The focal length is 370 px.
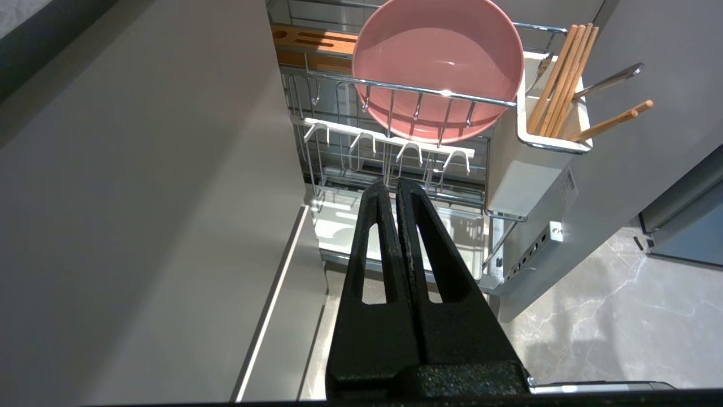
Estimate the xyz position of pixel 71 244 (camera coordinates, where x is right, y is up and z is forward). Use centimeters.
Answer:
(-12.6, -1.6, 15.9)

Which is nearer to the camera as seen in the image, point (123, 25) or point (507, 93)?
point (123, 25)

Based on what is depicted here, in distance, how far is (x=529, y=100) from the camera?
0.432 meters

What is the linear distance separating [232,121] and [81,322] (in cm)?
16.1

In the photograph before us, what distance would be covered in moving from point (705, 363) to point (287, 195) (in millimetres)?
958

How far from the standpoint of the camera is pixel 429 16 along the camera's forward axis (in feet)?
1.352

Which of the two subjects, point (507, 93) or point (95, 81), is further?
point (507, 93)

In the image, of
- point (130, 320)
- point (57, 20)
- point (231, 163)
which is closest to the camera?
point (57, 20)

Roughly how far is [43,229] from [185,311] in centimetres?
13.2

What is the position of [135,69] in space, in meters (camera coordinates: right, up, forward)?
(-0.109, 0.067, 0.176)

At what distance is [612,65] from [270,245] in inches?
19.90

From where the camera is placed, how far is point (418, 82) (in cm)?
47.5

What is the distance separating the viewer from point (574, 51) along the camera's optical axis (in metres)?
0.397

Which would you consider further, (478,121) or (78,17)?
(478,121)

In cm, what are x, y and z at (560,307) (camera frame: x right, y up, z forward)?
(44.9, -22.3, 81.3)

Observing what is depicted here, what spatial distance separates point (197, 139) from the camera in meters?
0.232

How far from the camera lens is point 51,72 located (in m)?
0.138

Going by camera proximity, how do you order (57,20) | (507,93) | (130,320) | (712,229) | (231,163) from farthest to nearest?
1. (712,229)
2. (507,93)
3. (231,163)
4. (130,320)
5. (57,20)

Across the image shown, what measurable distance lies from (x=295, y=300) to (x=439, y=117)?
333mm

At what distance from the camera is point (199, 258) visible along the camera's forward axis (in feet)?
0.863

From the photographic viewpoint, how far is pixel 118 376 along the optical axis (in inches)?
7.95

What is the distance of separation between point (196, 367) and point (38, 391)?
14.5cm

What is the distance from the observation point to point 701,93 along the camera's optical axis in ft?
1.047
